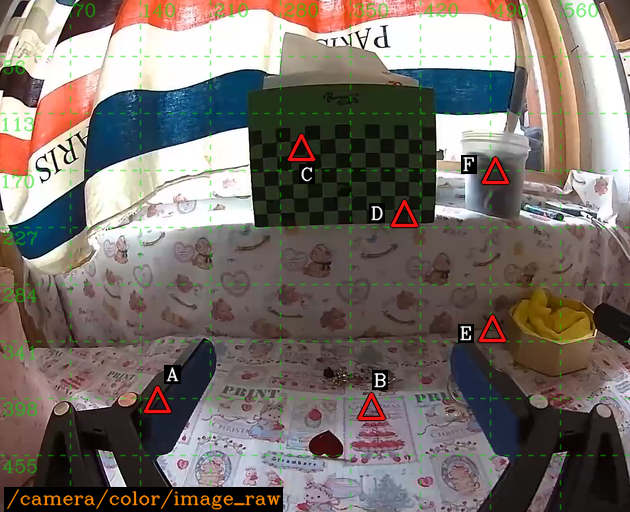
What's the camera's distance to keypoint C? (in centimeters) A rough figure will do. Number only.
23
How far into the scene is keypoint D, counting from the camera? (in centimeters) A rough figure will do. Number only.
25
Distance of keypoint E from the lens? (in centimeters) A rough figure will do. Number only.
30
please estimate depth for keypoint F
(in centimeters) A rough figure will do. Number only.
26
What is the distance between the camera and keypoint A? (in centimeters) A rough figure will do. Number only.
7
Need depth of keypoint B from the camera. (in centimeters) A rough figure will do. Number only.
21
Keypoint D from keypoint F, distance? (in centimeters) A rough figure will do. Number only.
14
